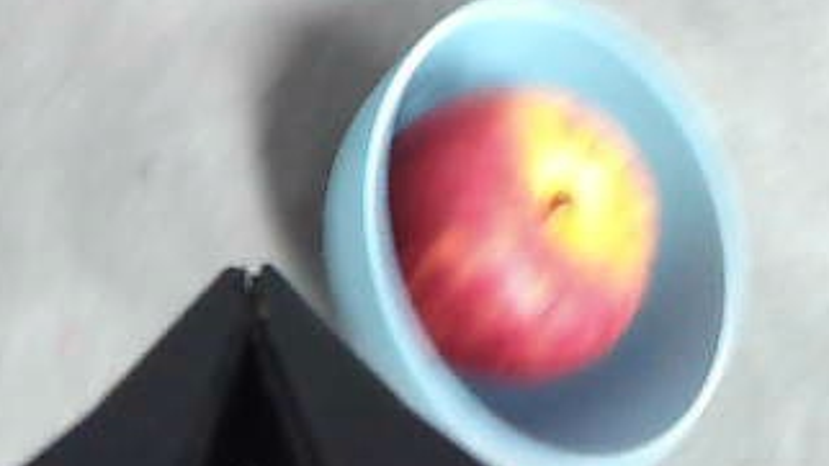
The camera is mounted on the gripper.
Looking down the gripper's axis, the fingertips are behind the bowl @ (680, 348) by 15.4 centimeters.
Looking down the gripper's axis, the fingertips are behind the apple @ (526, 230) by 13.7 centimeters.
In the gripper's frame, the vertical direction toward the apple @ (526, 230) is down.
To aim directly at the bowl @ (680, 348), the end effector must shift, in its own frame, down.
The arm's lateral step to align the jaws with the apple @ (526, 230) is 6.7 centimeters to the right.
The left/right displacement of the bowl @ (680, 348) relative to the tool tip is 11.6 centimeters to the right.
